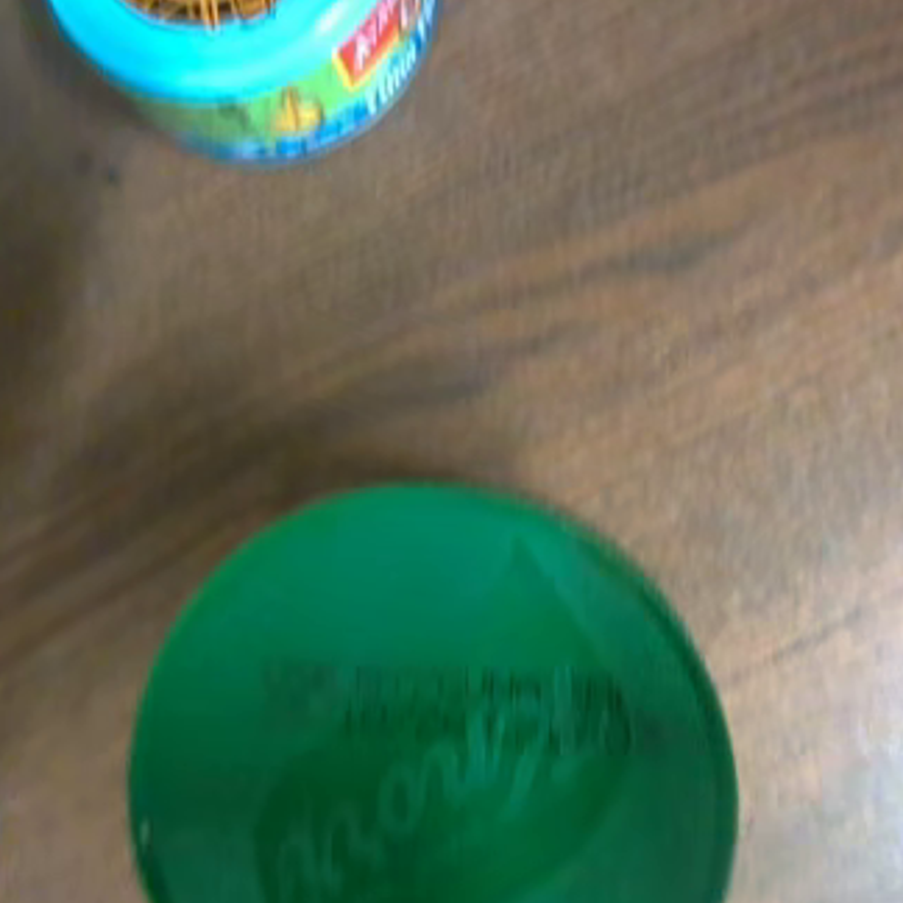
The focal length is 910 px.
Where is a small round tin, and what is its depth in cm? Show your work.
Location: (263, 45)
Opposite edges: (87, 57), (419, 57)
Apparent size = 419 − 87 = 332 px
Physical size ≈ 6.4 cm
Depth = focal length × physical size / apparent size = 910 × 6.4 / 332 = 17.5 cm
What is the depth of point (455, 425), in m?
0.184
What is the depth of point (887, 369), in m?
0.173
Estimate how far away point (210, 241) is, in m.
0.195
